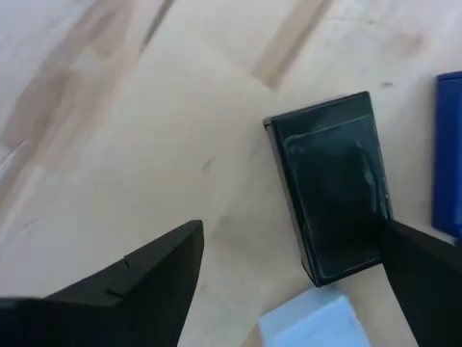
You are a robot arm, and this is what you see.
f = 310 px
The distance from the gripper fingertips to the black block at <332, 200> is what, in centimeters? Roughly 2.0 cm
